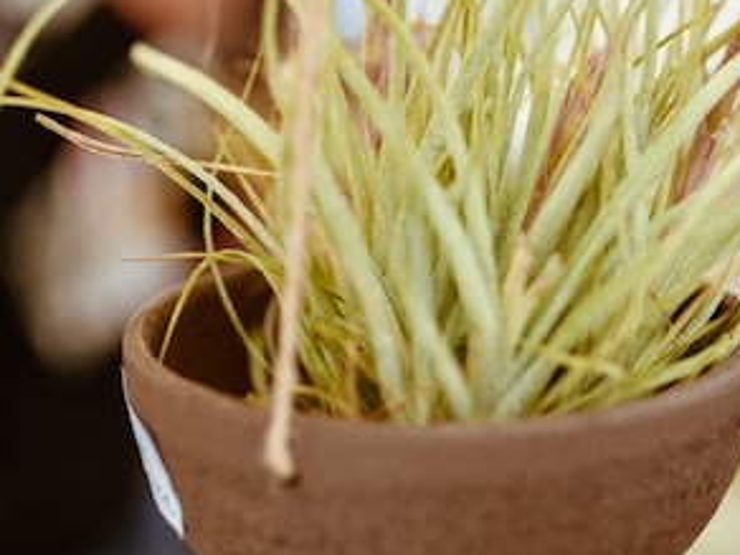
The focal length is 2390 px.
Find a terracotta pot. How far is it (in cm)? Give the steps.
Location: (429, 495)
Edges: (150, 470), (708, 520)
Apparent size = sqrt((708 - 150)^2 + (520 - 470)^2) = 560 px
Real size ≈ 10.6 cm
Depth = focal length * real size / apparent size = 2390 * 10.6 / 560 = 45.2 cm
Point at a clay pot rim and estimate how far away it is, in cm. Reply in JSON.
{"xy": [439, 432], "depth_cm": 43.5}
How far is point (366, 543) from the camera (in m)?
0.44
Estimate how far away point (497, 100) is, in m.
0.51
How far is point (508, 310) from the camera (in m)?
0.46
